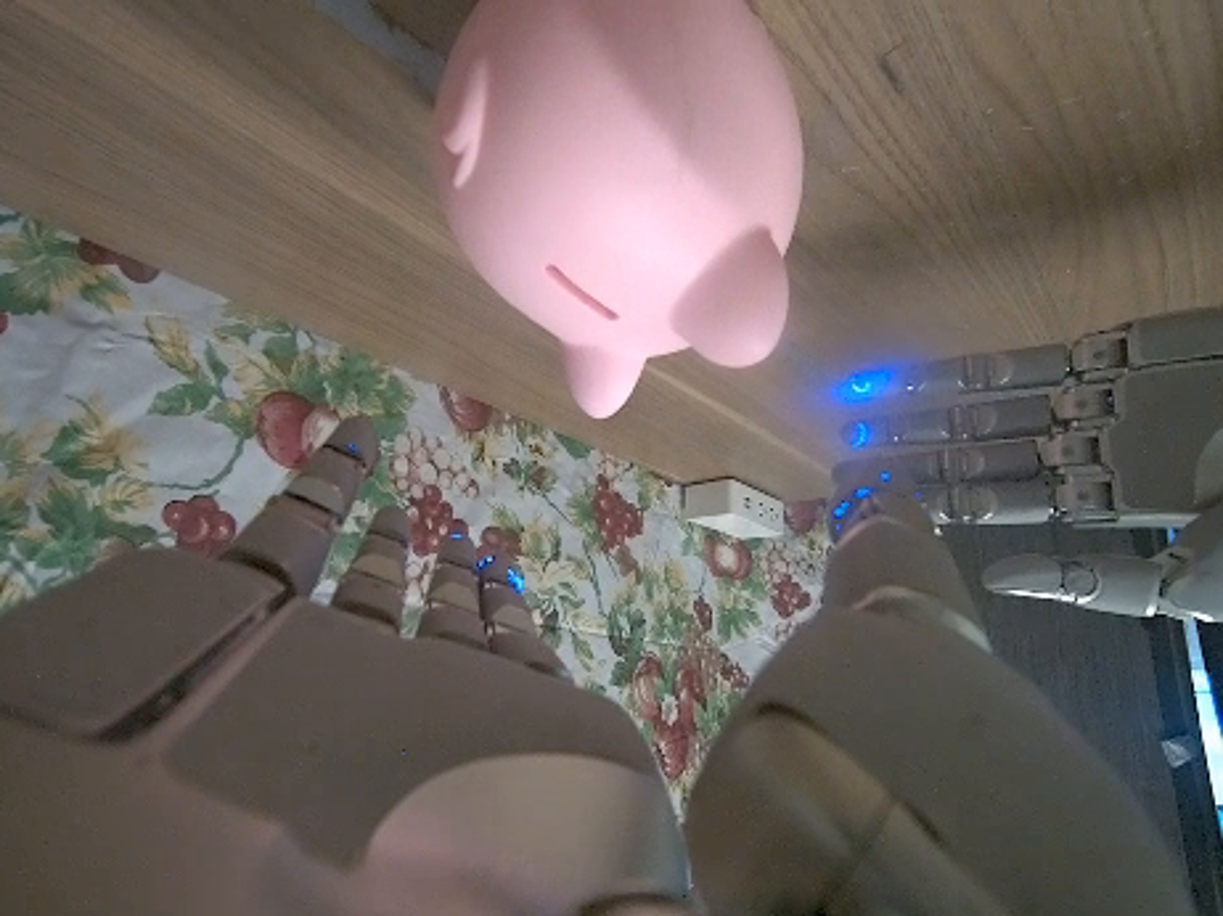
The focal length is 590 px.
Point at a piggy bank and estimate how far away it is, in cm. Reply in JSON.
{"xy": [620, 157], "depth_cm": 16.6}
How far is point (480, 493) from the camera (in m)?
0.558
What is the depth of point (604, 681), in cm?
62.0
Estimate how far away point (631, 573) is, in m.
0.686
